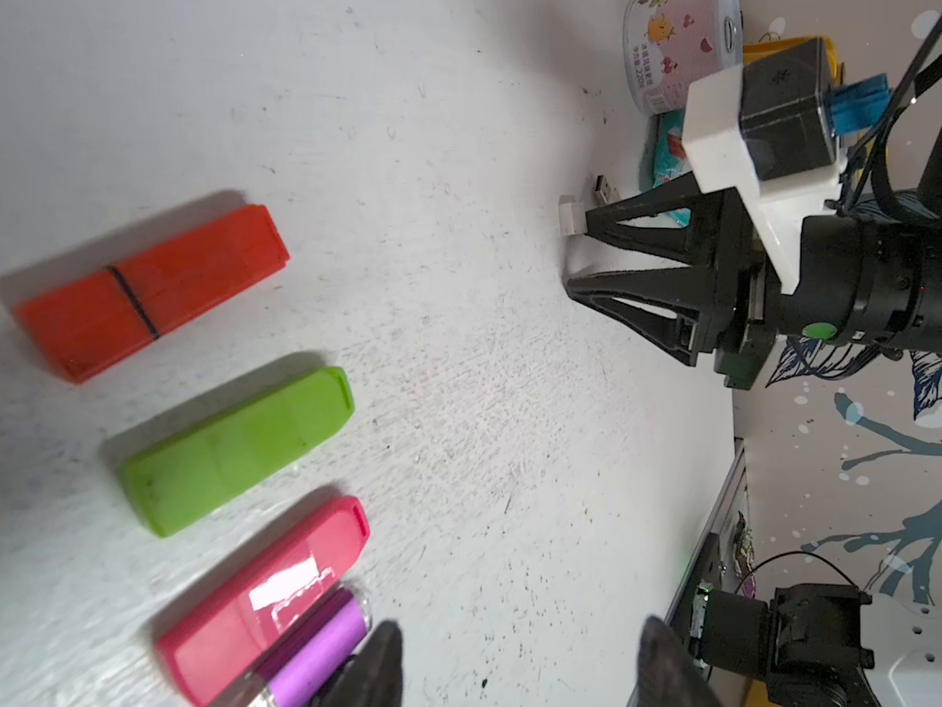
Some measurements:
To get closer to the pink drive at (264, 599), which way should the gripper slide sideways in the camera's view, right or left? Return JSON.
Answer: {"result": "left"}
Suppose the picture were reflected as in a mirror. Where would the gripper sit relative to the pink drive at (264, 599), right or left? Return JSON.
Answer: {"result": "left"}
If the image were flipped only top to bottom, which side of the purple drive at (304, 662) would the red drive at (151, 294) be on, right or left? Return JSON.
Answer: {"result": "left"}
